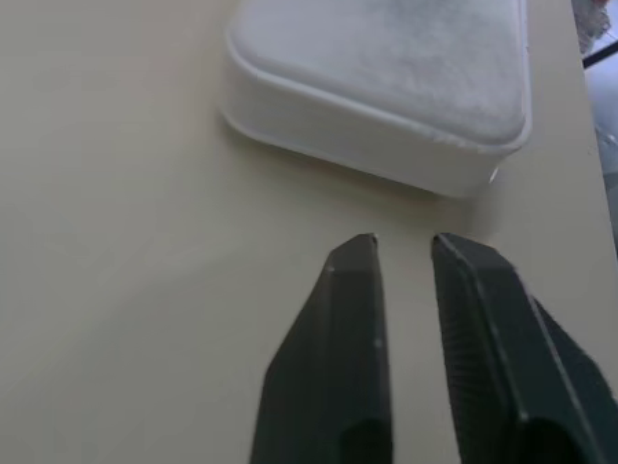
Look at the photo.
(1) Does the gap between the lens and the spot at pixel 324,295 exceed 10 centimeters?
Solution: No
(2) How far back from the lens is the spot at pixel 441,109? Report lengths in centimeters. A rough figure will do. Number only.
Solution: 13
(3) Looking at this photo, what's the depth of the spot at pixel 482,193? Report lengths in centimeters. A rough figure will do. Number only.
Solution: 17
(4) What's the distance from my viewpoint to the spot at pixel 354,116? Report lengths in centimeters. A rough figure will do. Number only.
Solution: 13
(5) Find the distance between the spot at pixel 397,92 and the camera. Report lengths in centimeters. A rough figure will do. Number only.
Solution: 13
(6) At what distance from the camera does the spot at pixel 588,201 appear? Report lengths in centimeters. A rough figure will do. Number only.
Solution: 18
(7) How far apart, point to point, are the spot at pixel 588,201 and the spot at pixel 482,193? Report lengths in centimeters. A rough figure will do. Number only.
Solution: 4
